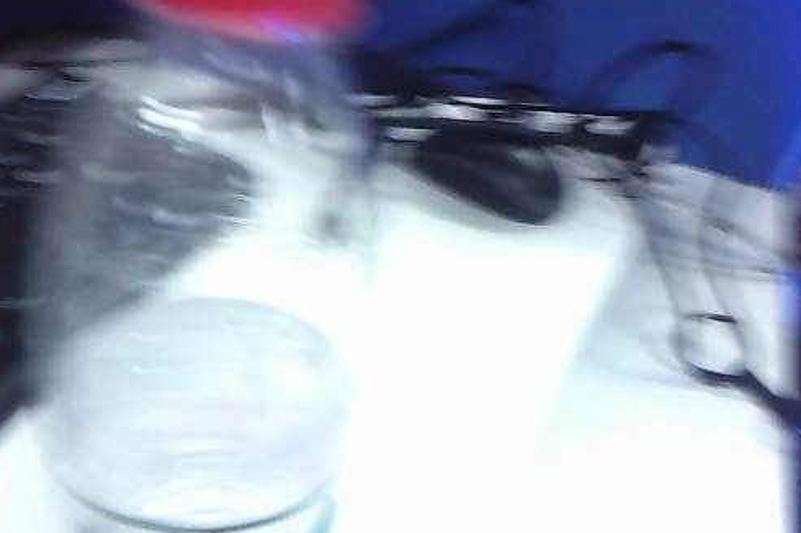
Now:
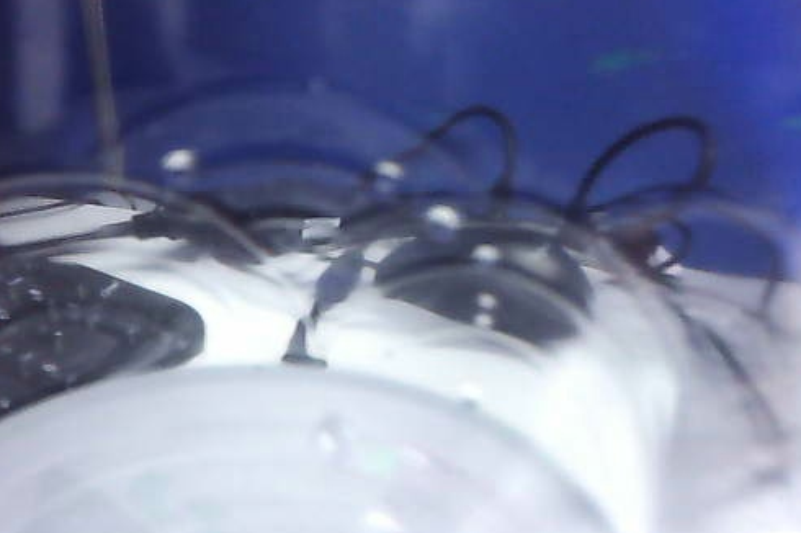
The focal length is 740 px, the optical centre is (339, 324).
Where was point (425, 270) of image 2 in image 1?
[442, 157]
